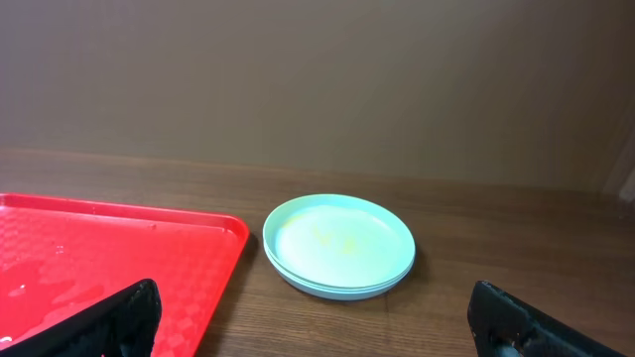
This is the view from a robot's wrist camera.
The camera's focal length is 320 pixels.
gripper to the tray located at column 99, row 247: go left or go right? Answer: left
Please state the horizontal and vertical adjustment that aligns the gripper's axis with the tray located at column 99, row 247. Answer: 26.4 cm left, 16.9 cm down
